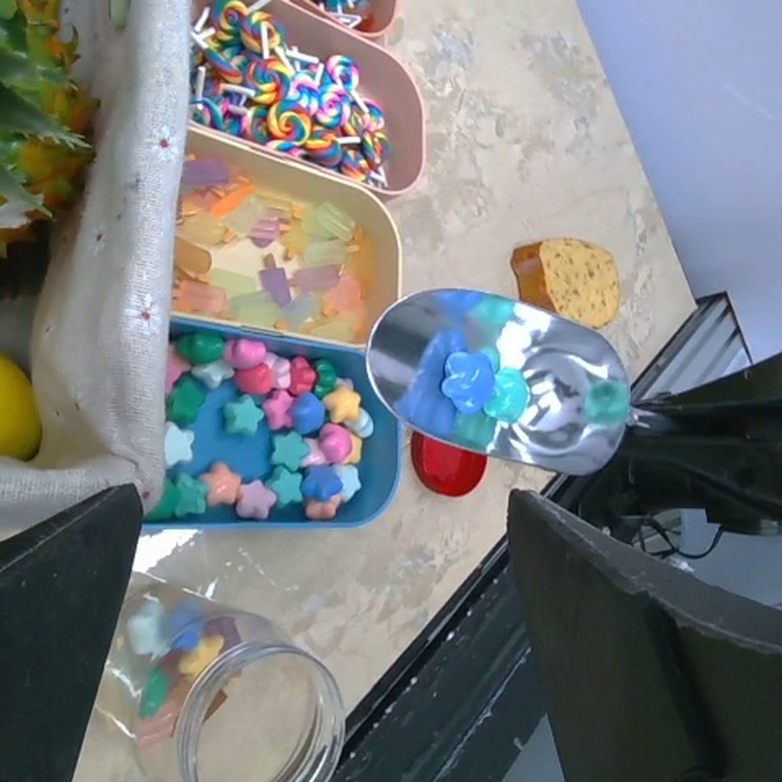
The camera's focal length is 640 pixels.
Query: Splitting the image down the middle, would the left piece hold more or less of the jar located at (224, 675) than the right piece?
Result: more
Query: For an observer opposite the camera and looking at it, does the jar located at (224, 675) appear to the right of the red lid located at (452, 471)?
Result: yes
Query: If the photo is revealed on screen with an upward wipe, which of the jar located at (224, 675) or the shiny metal scoop located at (564, 427) shows up first?
Result: the jar
Query: Suppose the shiny metal scoop located at (564, 427) moved straight down the image without any sideways drift. Would it end up in the right half of the frame?
Result: yes
Query: Would the blue oblong plastic tray located at (245, 455) be left of centre in a horizontally flipped copy of this image?
Result: no
